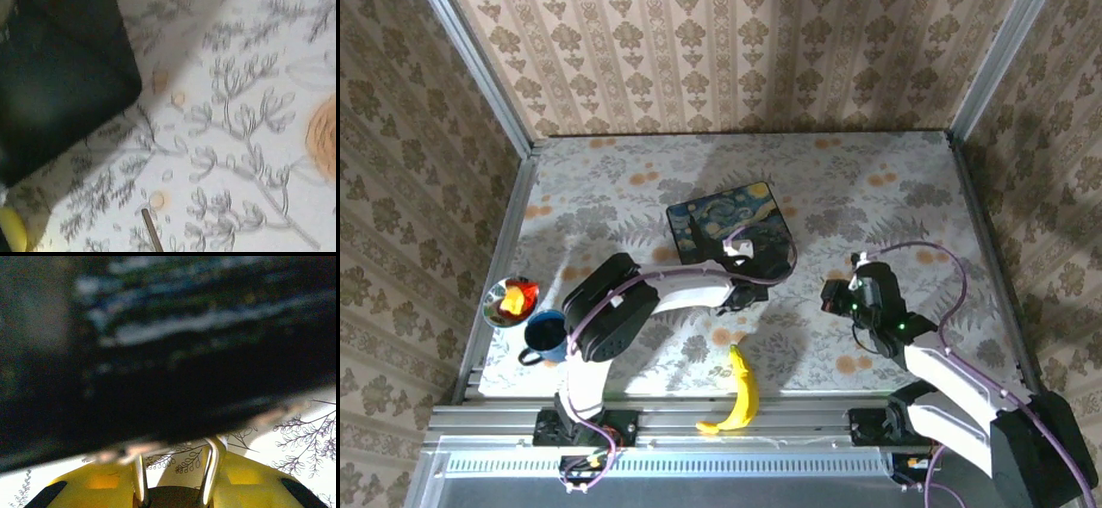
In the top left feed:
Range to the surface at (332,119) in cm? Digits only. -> 15.5
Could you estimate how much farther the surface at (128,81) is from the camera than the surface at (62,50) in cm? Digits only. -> 3.8
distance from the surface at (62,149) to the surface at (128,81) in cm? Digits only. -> 6.5
